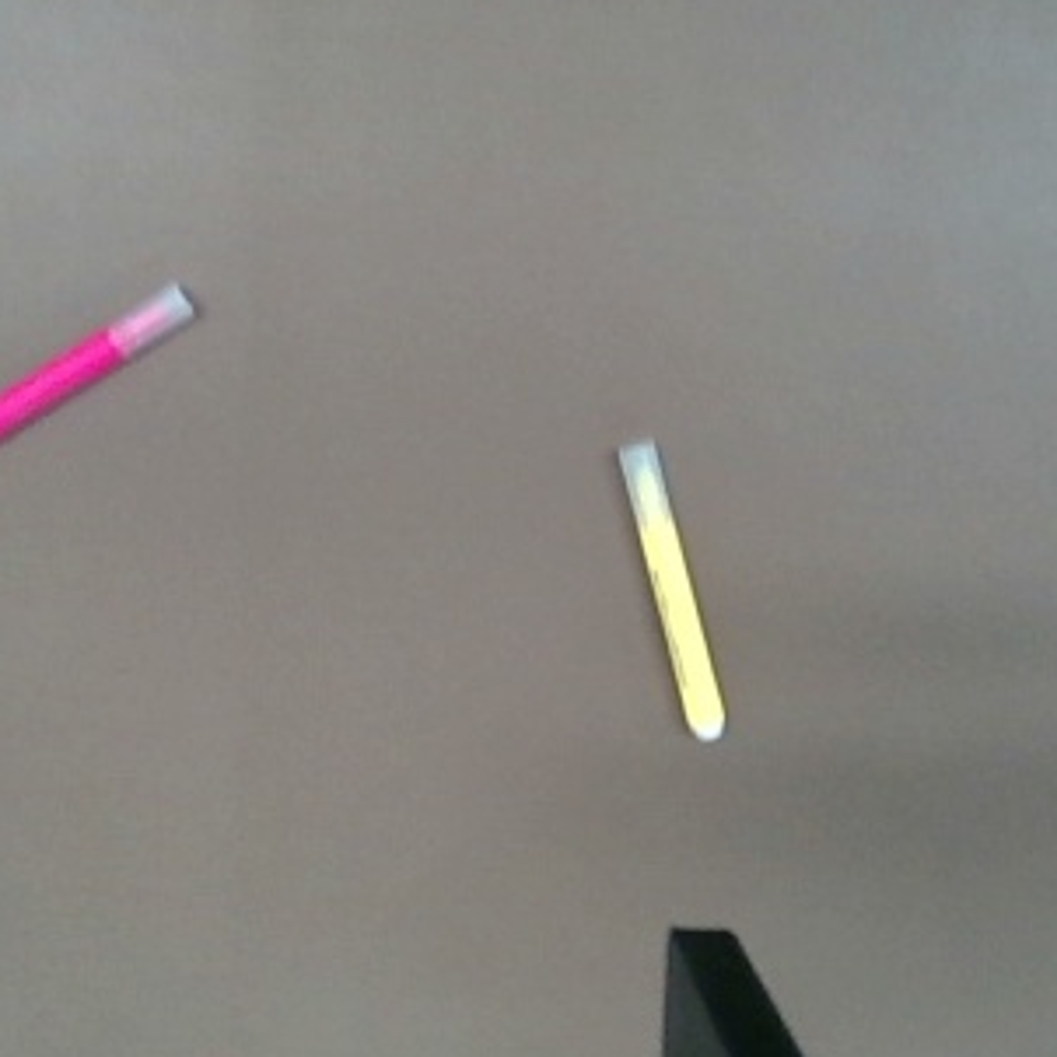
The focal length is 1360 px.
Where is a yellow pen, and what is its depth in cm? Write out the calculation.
Location: (645, 467)
Opposite edges: (634, 442), (711, 741)
Span in the image = √((711 − 634)² + (741 − 442)²) = 309 px
Actual span ≈ 13.8 cm
Depth = focal length × actual span ÷ span in the image = 1360 × 13.8 ÷ 309 = 60.7 cm
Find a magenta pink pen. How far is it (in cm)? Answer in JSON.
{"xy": [169, 309], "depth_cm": 58.3}
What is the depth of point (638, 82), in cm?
56.9
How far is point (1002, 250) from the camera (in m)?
0.575
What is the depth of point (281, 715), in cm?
60.9
